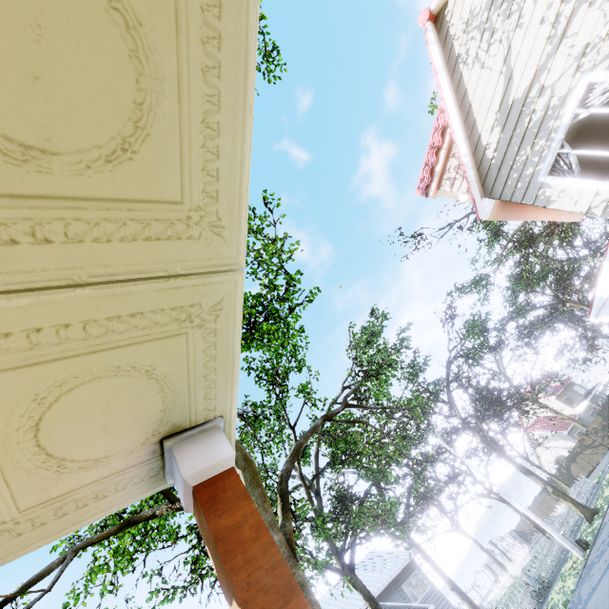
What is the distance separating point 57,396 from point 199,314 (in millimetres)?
472

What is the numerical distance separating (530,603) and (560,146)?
22.3m

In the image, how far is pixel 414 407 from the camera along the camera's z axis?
10.6 metres

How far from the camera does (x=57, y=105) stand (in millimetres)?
665

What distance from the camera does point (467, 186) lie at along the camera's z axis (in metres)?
7.94

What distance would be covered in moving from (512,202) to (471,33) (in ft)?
13.9

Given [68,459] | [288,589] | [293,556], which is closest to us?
[288,589]

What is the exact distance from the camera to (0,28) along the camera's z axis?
1.90 feet

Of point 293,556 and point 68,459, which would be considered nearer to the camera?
point 68,459

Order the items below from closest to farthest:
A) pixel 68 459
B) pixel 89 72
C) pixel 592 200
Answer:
pixel 89 72 → pixel 68 459 → pixel 592 200

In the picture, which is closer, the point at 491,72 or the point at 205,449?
the point at 205,449

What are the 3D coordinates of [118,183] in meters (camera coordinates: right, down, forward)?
(-0.48, -0.31, 0.79)

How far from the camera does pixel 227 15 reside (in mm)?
776

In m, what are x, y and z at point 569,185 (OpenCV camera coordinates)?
(5.63, -2.54, 6.46)

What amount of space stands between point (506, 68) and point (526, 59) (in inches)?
15.6

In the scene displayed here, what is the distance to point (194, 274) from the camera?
102 centimetres

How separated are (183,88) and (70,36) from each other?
0.75 feet

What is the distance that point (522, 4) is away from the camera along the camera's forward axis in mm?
6605

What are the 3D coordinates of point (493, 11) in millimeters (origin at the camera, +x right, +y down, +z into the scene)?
(4374, -6775, 7051)

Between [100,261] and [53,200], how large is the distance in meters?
0.17

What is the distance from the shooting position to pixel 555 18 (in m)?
6.25

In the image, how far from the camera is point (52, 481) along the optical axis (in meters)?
1.02

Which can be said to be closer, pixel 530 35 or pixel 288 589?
pixel 288 589
